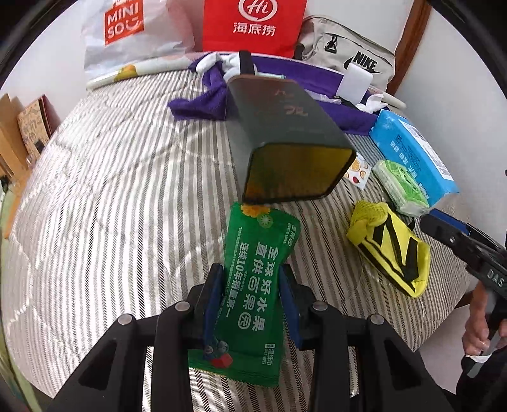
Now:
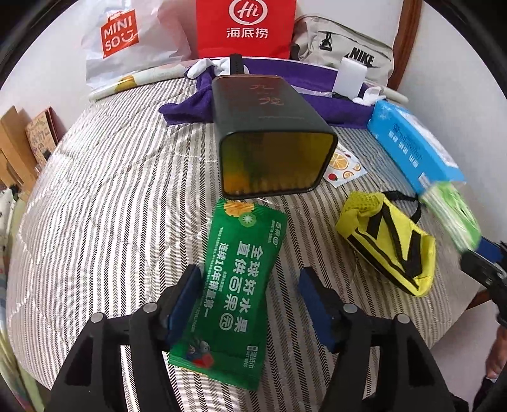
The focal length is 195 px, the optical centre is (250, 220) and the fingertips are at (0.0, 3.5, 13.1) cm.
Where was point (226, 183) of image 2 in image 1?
[248, 189]
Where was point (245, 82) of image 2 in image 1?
[265, 86]
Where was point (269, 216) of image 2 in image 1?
[285, 219]
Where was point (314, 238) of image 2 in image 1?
[326, 243]
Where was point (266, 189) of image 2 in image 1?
[282, 195]
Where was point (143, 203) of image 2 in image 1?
[157, 206]
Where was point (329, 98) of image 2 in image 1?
[338, 105]
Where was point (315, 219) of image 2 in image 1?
[327, 225]
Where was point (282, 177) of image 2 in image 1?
[297, 184]
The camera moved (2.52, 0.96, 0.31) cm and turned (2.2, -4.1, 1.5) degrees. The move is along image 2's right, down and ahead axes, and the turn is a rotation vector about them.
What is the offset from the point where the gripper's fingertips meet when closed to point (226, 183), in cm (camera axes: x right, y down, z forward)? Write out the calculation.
Match in image 1: (248, 189)
Lens distortion: small
Without the rotation = (248, 189) rotated by (-2.2, 4.1, -1.5) degrees = (261, 196)
Shift in x = 261 - 226 = 35 px
Pixels from centre = 261 - 250 = 11 px
Depth = (focal length * move right - pixels from centre * move ahead) / shift = (195 * 2.52 - 11 * 0.31) / 35 = (491.4 - 3.41) / 35 = 487.99 / 35 = 13.9 cm
Right of the camera = (x - centre x) * depth / focal length = (226 - 250) * 13.9 / 195 = -1.7 cm
Down from the camera = (y - centre y) * depth / focal length = (183 - 220) * 13.9 / 195 = -2.6 cm
From the fingertips = (right, down, depth) - fingertips = (-1.7, -2.6, 13.9) - (0.0, 3.5, 13.1) = (-1.7, -6.1, 0.8) cm
Between the fingers? no
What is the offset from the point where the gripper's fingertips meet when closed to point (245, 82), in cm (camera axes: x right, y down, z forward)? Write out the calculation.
Match in image 1: (265, 86)
Lens distortion: too large to triangulate
Depth by eye: about 14.5 cm
Right of the camera: about -0.5 cm
Down from the camera: about -12.5 cm
From the fingertips = (right, down, depth) - fingertips = (-0.5, -12.5, 14.5) - (0.0, 3.5, 13.1) = (-0.5, -16.0, 1.4) cm
Between the fingers? no
